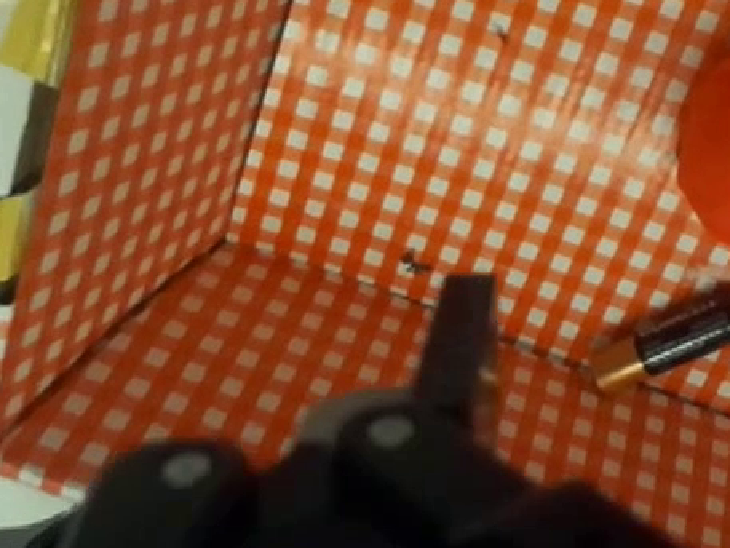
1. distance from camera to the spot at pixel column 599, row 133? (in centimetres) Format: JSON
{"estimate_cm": 32.8}
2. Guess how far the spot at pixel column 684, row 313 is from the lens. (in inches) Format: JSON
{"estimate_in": 13.4}
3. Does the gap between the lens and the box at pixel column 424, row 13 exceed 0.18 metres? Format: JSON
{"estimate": true}
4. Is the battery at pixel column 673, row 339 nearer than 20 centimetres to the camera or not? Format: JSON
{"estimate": false}
